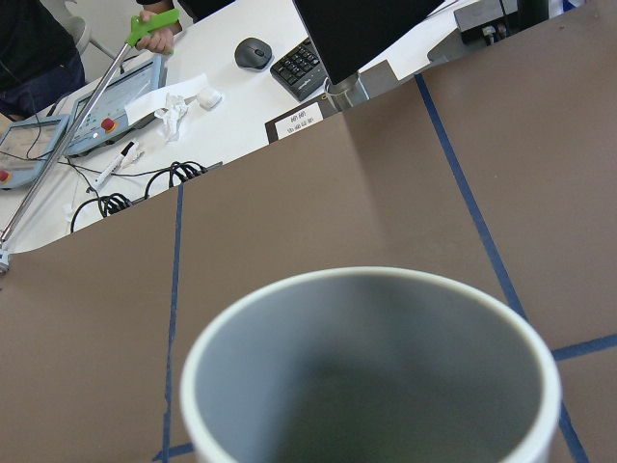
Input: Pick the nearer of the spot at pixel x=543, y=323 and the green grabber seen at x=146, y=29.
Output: The spot at pixel x=543, y=323
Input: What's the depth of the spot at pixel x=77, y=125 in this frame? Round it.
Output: 109 centimetres
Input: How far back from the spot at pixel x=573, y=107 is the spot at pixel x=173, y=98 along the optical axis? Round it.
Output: 51 centimetres
